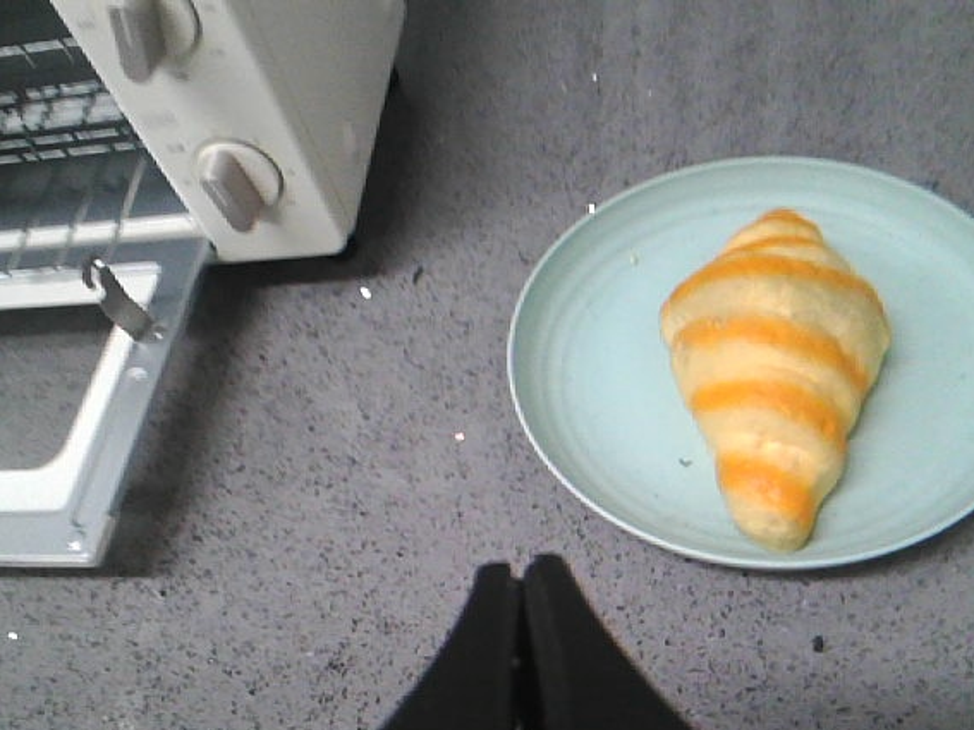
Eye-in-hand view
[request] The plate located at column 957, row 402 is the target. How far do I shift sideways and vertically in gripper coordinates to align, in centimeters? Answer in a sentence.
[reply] It's 16.5 centimeters right and 4.5 centimeters down in the gripper's frame.
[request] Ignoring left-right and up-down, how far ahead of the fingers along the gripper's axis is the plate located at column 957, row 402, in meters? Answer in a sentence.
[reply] Along where the gripper points, the separation between its tips and the plate located at column 957, row 402 is 0.198 meters.
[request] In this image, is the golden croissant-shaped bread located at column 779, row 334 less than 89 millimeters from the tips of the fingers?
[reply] no
